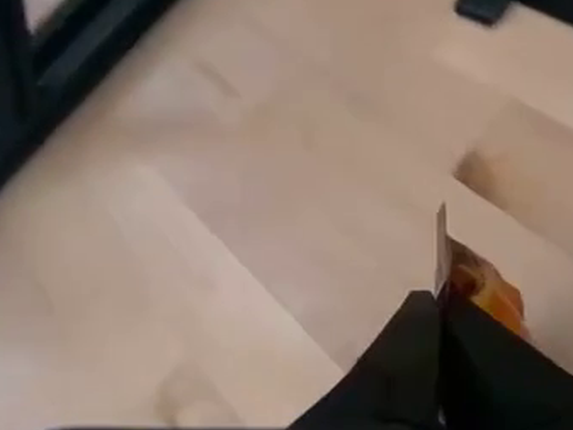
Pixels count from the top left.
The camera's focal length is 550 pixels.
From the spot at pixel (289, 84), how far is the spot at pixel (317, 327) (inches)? Around 5.4 inches, point to point.
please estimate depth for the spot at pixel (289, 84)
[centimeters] 30.6 centimeters or so.
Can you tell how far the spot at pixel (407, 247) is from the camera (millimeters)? Depth: 230 millimeters.
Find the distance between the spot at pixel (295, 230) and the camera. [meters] 0.265 meters.
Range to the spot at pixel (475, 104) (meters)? 0.240 meters from the camera.
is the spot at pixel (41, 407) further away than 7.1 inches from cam yes
